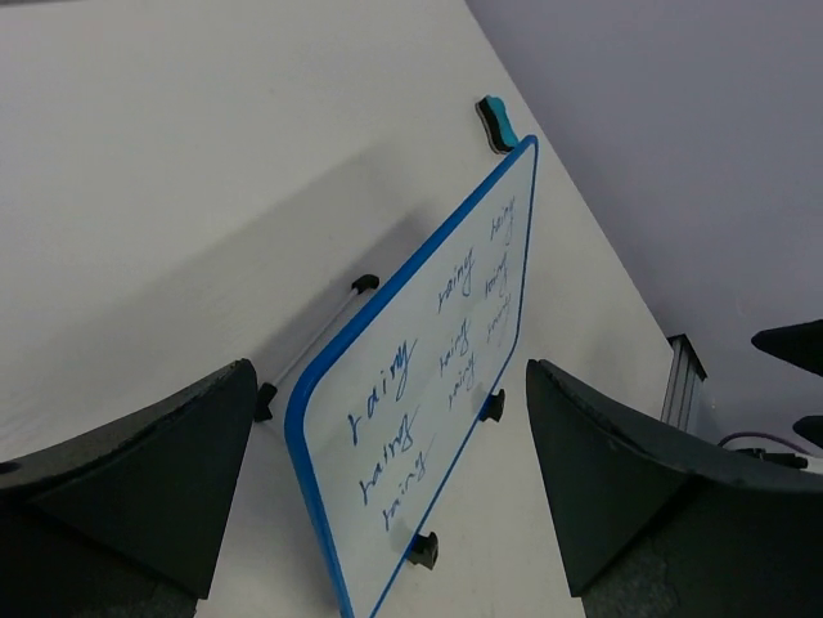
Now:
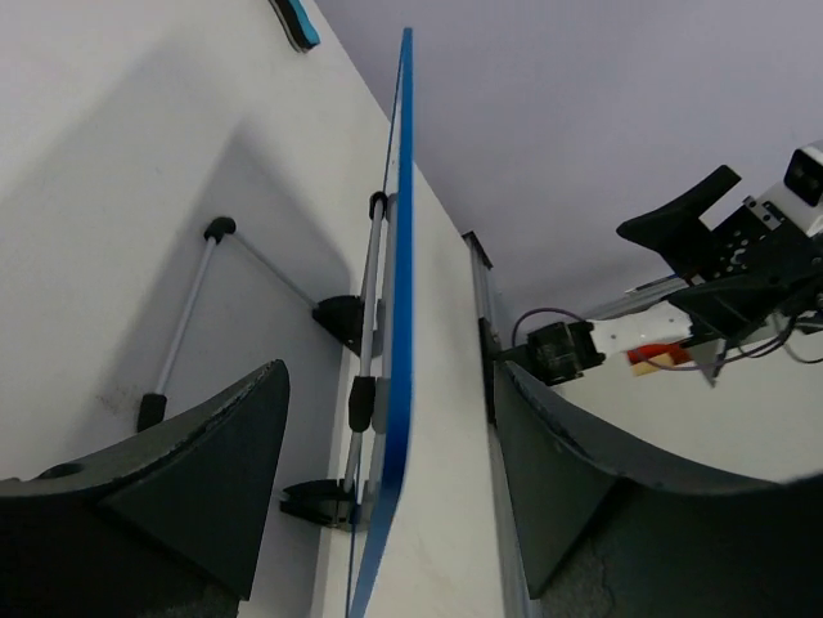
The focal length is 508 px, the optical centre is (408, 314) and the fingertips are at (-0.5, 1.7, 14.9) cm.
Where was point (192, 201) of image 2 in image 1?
[351, 261]
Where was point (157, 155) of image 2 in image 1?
[334, 226]
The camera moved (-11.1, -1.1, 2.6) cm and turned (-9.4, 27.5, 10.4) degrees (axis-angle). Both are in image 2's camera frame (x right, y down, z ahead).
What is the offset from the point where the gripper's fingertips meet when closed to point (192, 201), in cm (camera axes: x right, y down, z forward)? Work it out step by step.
Same point in image 1: (351, 261)
Lens distortion: small
Without the rotation = (351, 261) rotated by (9.4, -27.5, -10.4) degrees = (39, 193)
Parallax in x = 39 - 192 = -153 px
Pixels from centre = 39 - 408 = -369 px
Depth = (focal length · move right - pixels from centre · move ahead) / parallax = (508 · (-11.1) - (-369) · 2.6) / (-153) = (-5638.8 - (-959.4)) / (-153) = -4679.4 / (-153) = 30.6 cm
Right of the camera ≈ -13.2 cm
Down from the camera ≈ -6.9 cm
From the fingertips = (right, down, depth) - fingertips = (-13.2, -6.9, 30.6) - (-0.5, 1.7, 14.9) = (-12.7, -8.6, 15.7) cm
Would the fingertips close on that exact spot? no
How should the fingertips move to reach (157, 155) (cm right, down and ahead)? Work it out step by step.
Same point in image 1: (334, 226)
Lens distortion: small
Without the rotation = (334, 226) rotated by (9.4, -27.5, -10.4) degrees = (1, 150)
Parallax in x = 1 - 157 = -156 px
Pixels from centre = 1 - 408 = -407 px
Depth = (focal length · move right - pixels from centre · move ahead) / parallax = (508 · (-11.1) - (-407) · 2.6) / (-156) = (-5638.8 - (-1058.2)) / (-156) = -4580.6 / (-156) = 29.4 cm
Right of the camera ≈ -14.7 cm
Down from the camera ≈ -9.3 cm
From the fingertips = (right, down, depth) - fingertips = (-14.7, -9.3, 29.4) - (-0.5, 1.7, 14.9) = (-14.2, -11.0, 14.5) cm
Would the fingertips close on that exact spot? no
